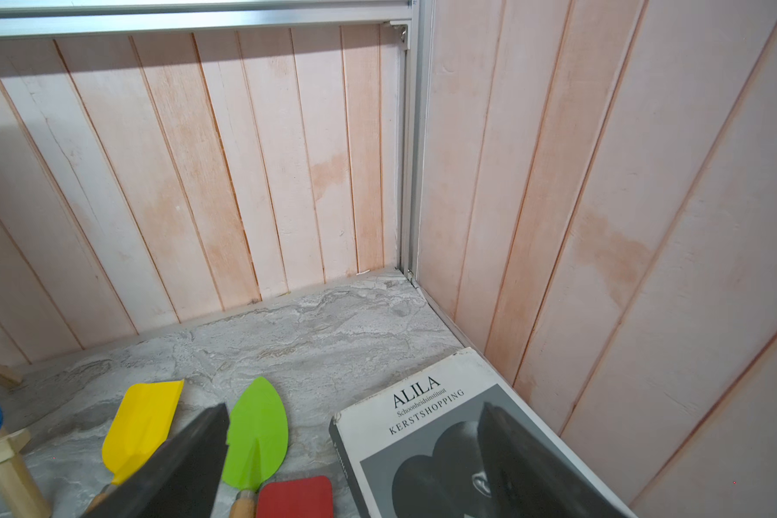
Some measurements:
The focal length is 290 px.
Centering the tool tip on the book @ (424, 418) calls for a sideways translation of 6.4 cm to the right.
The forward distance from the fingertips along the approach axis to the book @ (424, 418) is 12.2 cm.
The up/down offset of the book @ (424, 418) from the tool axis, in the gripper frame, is 16.5 cm down.
